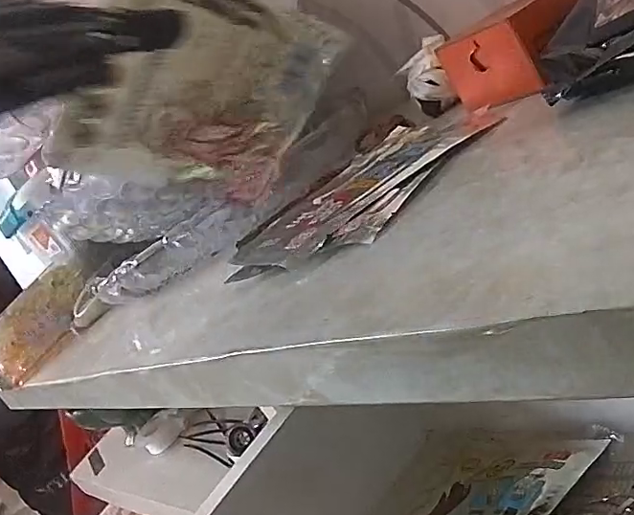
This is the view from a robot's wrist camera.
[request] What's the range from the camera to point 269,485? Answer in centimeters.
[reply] 35.6
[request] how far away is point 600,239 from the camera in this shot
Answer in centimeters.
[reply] 20.4
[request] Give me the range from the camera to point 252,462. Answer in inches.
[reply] 14.0
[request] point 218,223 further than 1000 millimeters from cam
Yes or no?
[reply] No.
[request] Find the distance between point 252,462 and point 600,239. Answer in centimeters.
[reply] 22.3
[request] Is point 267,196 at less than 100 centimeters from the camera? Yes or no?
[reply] Yes.
